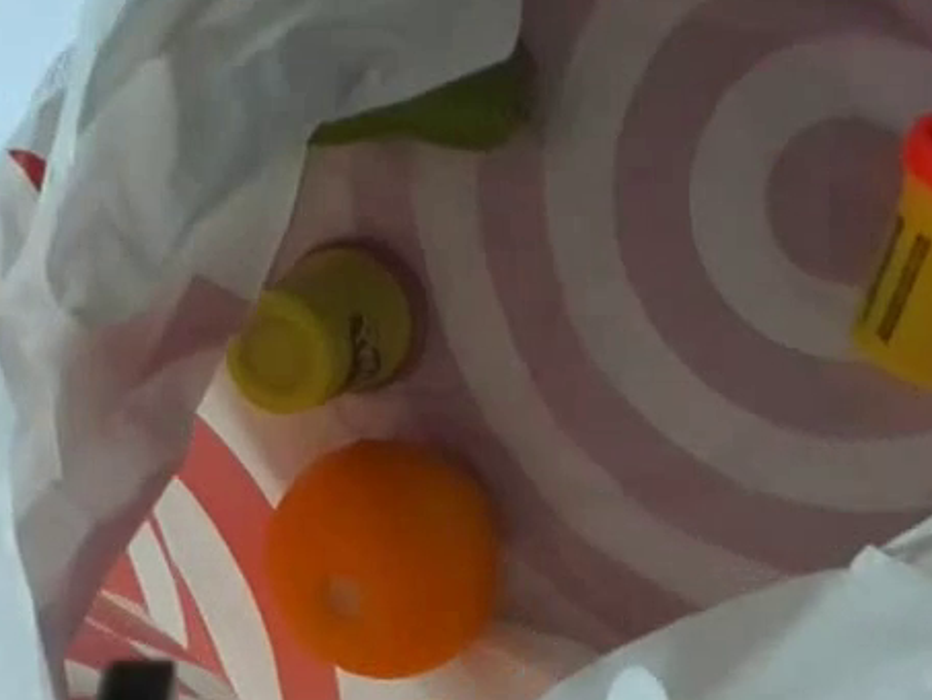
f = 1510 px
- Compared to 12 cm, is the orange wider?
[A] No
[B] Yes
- [A] No
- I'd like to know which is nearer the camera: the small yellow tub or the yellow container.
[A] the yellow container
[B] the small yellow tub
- [A] the yellow container
